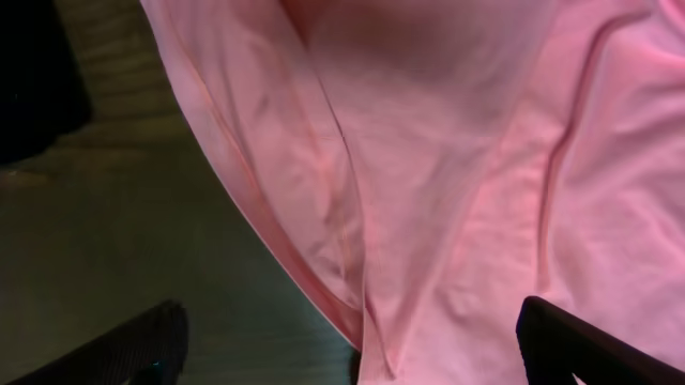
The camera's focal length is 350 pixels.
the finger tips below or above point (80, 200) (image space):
below
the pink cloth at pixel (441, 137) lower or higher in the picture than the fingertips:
higher
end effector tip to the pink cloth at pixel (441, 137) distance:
0.136 m
